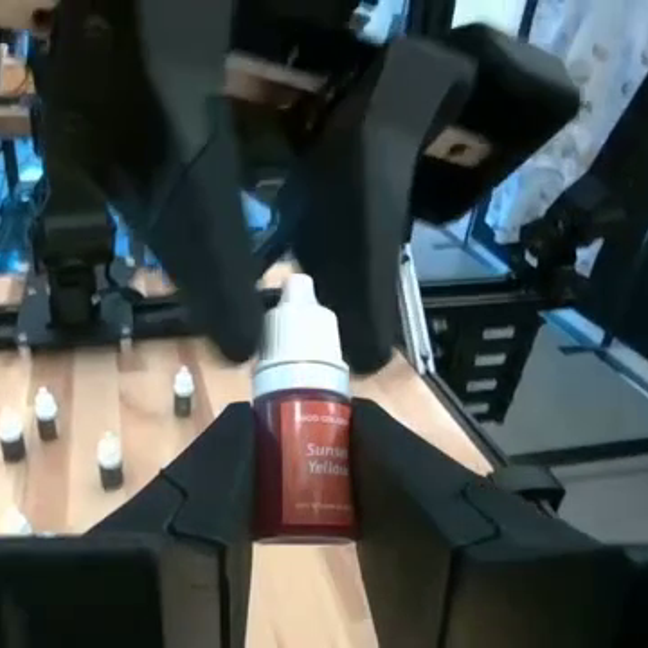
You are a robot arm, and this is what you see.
1. What would a ruler say the label is, lengthwise? (in cm) Leave out the unit.
2.0
2. what depth is the food coloring bottle at
(in cm) Leave out the unit.
9.3
3. How wide should I open the fingers to get around the food coloring bottle? (in cm) Leave out the unit.
1.7
